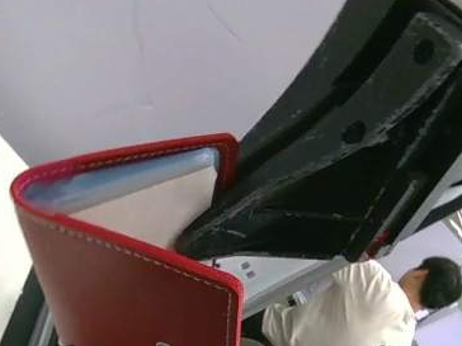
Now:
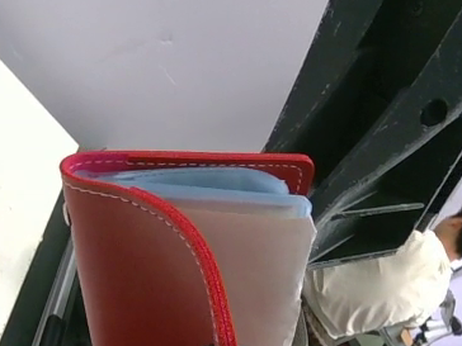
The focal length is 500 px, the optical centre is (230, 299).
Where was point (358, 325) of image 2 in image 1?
out of view
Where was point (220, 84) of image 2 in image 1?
hidden
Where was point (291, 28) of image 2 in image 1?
[263, 98]
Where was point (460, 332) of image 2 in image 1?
out of view
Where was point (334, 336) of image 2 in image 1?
out of view
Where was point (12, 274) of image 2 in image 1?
out of view
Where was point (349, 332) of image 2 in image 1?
out of view
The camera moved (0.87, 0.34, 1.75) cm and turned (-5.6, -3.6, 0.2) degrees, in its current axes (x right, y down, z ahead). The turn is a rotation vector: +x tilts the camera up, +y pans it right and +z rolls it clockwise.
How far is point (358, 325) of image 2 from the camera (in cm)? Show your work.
In image 1: out of view, so can't triangulate
Estimated depth ≈ 202.8 cm
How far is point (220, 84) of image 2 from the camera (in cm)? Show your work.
In image 1: hidden, so can't triangulate
Estimated depth ≈ 68.2 cm
